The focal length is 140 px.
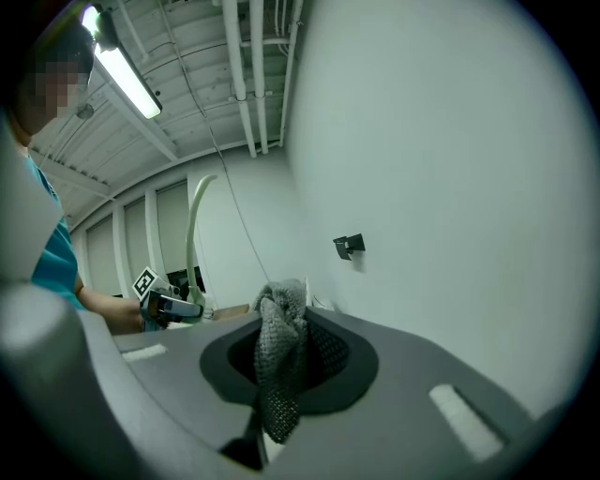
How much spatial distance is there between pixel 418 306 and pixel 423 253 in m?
0.22

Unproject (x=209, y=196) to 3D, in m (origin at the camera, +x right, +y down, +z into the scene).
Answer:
(-1.260, -0.564, 1.759)

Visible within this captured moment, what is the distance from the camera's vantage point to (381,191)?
1.729ft

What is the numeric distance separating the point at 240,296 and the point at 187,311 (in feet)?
5.71

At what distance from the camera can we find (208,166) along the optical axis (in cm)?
178.9

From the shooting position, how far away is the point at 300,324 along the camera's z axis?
86 mm

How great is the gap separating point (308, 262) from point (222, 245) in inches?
46.53

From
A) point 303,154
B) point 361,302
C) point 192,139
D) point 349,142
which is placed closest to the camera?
point 349,142

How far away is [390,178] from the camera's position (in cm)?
45.8

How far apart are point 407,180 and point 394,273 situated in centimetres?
39.2

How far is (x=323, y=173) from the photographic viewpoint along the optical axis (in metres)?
1.00

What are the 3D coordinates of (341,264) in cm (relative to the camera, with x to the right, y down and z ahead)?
(34.3, 22.8, 108.0)

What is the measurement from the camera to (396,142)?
0.37m

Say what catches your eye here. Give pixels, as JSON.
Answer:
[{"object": "grey knitted cloth", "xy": [280, 356]}]

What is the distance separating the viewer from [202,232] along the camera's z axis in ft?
5.59

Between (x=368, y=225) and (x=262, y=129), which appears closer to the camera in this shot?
(x=368, y=225)

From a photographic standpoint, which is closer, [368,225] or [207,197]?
[368,225]

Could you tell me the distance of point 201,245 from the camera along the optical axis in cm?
168.6
